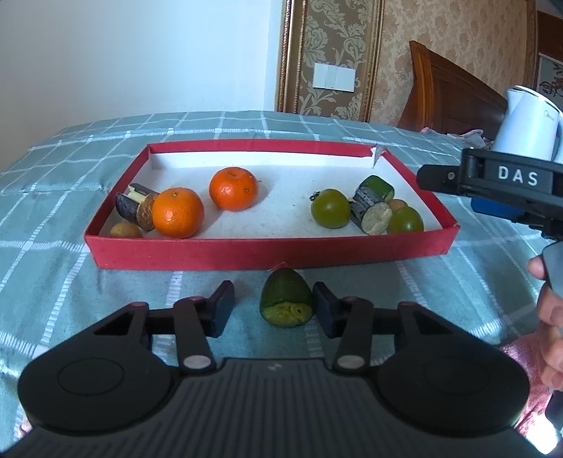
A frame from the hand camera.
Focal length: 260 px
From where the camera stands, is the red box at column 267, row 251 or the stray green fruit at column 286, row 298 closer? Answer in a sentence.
The closer one is the stray green fruit.
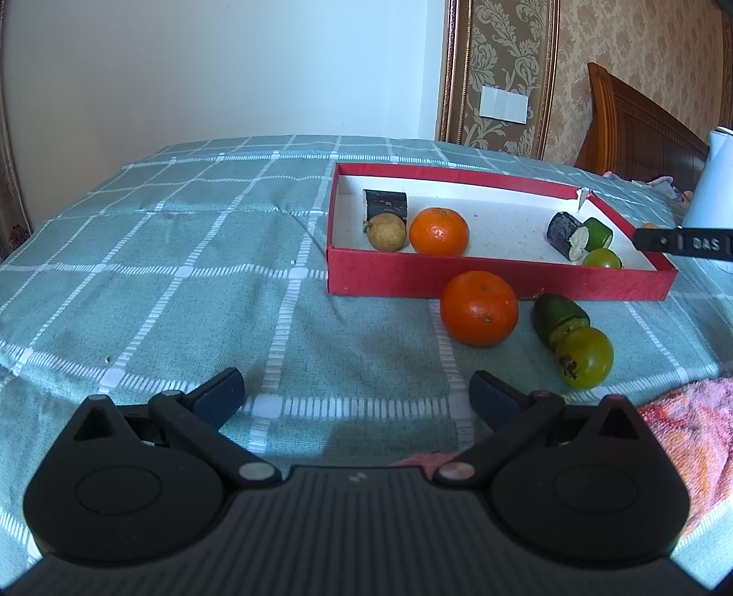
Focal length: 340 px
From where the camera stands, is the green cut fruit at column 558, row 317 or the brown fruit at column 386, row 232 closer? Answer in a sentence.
The closer one is the green cut fruit.
